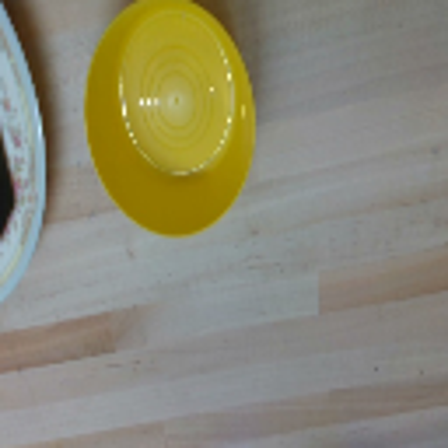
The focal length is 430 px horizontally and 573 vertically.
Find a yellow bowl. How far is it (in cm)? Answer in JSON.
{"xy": [169, 110], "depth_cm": 32.4}
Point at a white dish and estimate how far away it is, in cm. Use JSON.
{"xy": [22, 120], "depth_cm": 32.4}
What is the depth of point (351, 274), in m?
0.366
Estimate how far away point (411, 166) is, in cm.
33.2
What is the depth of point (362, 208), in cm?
34.5
